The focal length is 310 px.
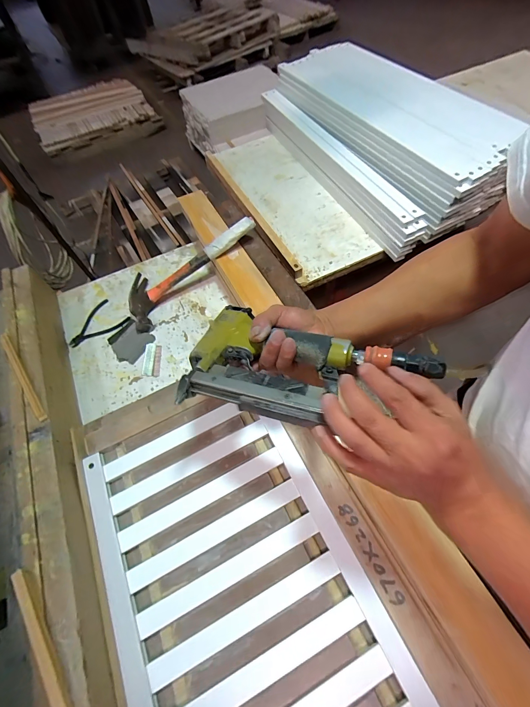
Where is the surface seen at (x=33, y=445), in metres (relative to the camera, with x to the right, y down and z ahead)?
(-0.305, 0.122, 0.407)

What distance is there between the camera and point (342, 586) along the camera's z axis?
14.01 inches

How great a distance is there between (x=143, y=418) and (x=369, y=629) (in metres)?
0.386

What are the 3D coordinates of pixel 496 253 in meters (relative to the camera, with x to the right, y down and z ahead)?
(0.244, -0.106, 0.327)

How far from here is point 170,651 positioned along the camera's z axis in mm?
337

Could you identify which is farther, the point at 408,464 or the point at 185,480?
the point at 185,480

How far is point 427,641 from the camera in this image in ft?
1.043

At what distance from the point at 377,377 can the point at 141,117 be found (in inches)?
108.53

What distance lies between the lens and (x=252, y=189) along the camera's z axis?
79.6cm

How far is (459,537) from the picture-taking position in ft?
0.767

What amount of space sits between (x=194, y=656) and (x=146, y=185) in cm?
219.7

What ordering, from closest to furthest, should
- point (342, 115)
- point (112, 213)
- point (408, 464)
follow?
point (408, 464)
point (342, 115)
point (112, 213)

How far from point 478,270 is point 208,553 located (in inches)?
17.85

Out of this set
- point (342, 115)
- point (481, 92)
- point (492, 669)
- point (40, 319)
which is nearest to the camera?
point (492, 669)

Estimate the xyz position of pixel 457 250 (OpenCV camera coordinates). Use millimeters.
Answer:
(214, -114, 344)

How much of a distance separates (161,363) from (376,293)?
1.237 ft

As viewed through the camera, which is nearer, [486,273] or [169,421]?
[486,273]

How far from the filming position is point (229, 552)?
37.7 centimetres

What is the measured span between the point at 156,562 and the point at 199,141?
7.855ft

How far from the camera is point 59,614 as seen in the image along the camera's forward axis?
0.319 meters

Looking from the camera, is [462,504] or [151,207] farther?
[151,207]

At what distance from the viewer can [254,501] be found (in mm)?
402

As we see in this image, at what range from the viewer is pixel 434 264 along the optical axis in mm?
353
